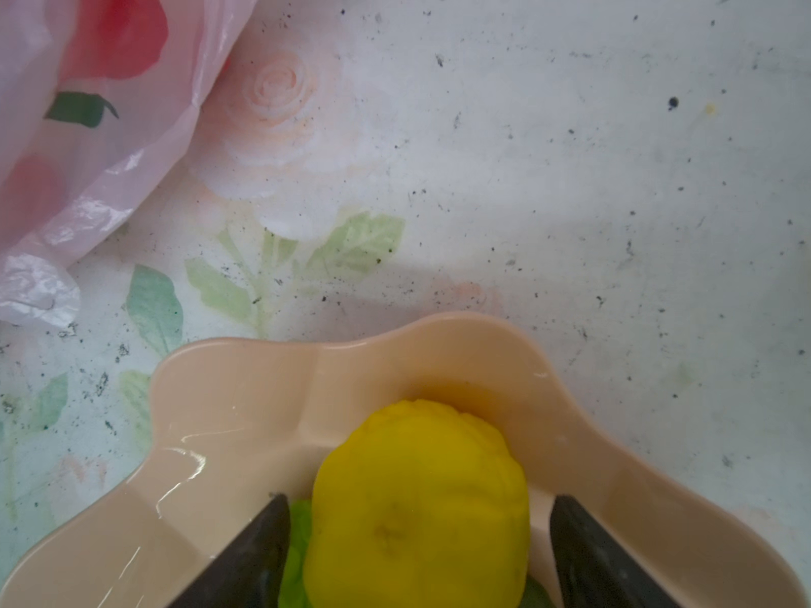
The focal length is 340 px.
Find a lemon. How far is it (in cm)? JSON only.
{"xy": [418, 539], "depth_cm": 8.4}
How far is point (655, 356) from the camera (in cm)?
15.5
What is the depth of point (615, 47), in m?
0.162
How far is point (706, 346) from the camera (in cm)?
15.3
